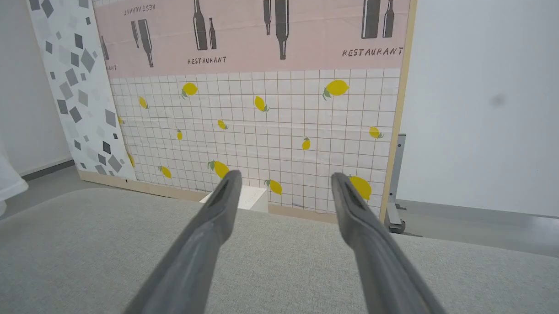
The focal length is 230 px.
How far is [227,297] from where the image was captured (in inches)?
9.71

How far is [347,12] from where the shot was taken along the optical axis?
0.67 meters

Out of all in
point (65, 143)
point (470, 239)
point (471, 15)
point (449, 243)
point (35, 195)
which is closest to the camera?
point (449, 243)

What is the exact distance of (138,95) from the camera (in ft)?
3.39

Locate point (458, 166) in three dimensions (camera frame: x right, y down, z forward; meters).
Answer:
(0.689, 0.038, 0.852)

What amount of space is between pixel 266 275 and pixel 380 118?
634 millimetres

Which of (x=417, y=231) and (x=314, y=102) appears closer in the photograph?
(x=314, y=102)

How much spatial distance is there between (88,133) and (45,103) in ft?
2.07

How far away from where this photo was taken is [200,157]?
104.1 cm

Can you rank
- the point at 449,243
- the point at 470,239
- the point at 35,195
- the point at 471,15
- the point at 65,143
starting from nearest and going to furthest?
the point at 449,243, the point at 471,15, the point at 470,239, the point at 35,195, the point at 65,143

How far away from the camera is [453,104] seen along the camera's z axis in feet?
2.60

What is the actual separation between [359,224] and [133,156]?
4.503ft

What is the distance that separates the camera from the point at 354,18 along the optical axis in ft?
2.20

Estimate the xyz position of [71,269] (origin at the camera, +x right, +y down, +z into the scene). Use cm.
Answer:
(-28.0, 15.3, 28.6)

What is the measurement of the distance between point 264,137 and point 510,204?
3.245 feet

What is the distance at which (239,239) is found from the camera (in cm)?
34.3

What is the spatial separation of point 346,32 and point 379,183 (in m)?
0.52

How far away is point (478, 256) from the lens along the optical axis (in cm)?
30.7

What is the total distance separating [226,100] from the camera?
90.0cm

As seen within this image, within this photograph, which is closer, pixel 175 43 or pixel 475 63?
pixel 475 63

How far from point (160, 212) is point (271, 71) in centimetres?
59.5

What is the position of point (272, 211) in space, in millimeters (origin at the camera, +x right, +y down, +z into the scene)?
(-32, 243, 1004)

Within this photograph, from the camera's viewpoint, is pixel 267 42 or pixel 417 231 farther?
pixel 417 231
